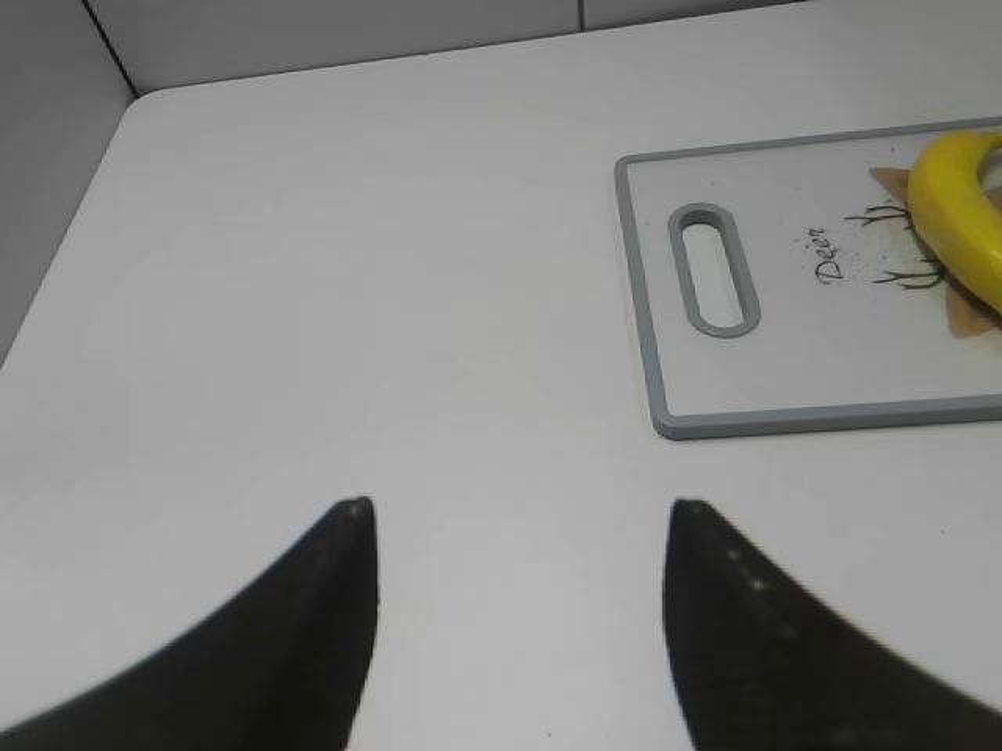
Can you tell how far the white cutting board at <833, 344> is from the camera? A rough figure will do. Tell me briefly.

About 413 mm.

